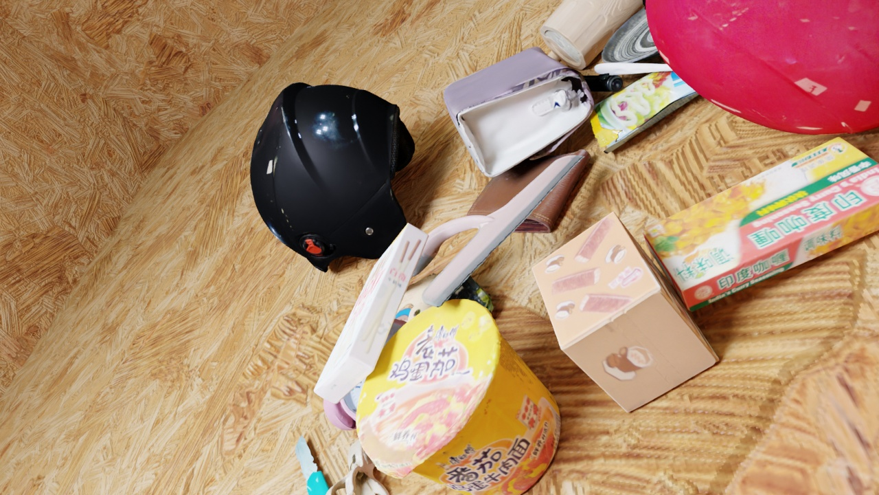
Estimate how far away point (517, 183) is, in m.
0.69
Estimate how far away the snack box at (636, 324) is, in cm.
46.3
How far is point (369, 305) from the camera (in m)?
0.56
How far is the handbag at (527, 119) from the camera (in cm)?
74.7
